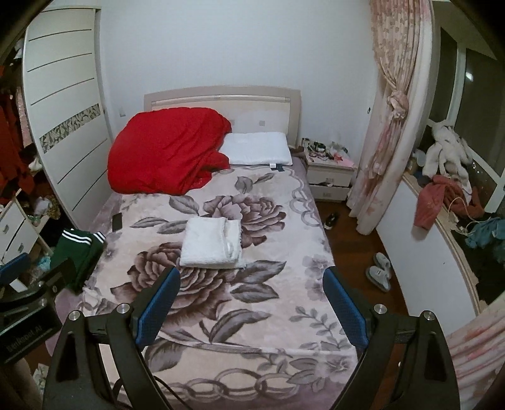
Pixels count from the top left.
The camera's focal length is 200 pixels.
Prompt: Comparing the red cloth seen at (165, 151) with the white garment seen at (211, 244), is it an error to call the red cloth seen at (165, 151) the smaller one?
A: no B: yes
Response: B: yes

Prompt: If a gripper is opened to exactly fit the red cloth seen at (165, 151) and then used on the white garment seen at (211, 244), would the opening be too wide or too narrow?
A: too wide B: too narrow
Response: A: too wide

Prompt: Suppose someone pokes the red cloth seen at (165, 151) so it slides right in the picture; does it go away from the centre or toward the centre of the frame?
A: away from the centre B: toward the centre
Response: B: toward the centre

